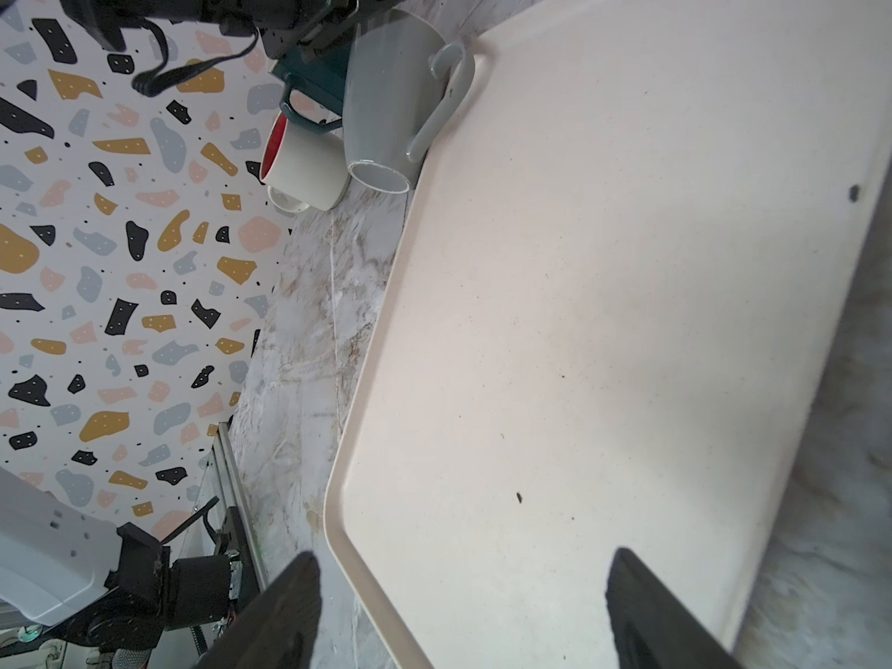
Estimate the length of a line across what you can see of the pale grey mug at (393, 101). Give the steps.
Physical size ~ 8.1 cm
Edge pixels: (346, 75), (441, 128)
Size in pixels = sqrt((441 - 346)**2 + (128 - 75)**2) = 109 px
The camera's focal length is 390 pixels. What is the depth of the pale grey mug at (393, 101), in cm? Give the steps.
Distance = focal length * physical size / size in pixels = 390 * 8.1 / 109 = 29.0 cm
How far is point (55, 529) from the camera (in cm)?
32.0
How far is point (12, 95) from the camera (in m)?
0.47
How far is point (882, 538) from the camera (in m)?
0.11
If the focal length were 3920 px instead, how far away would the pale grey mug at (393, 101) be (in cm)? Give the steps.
Distance = focal length * physical size / size in pixels = 3920 * 8.1 / 109 = 291.3 cm
